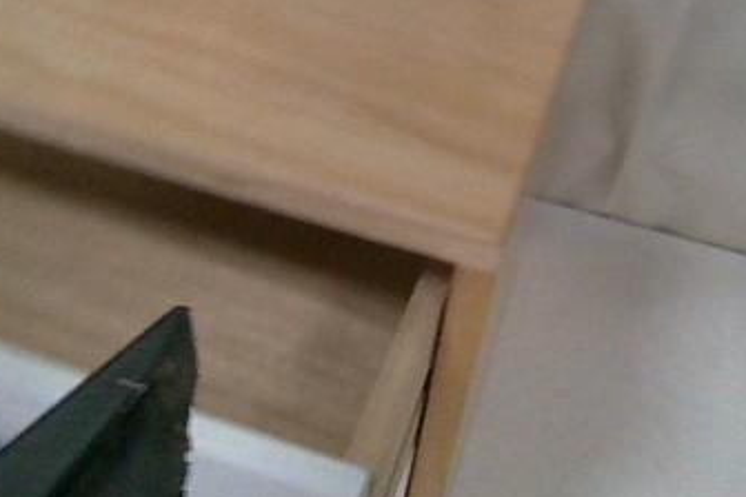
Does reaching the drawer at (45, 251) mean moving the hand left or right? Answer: Left.
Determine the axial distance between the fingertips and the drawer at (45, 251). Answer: Around 0.182 meters.
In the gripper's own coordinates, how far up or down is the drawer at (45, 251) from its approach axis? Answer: Down 0.131 meters.
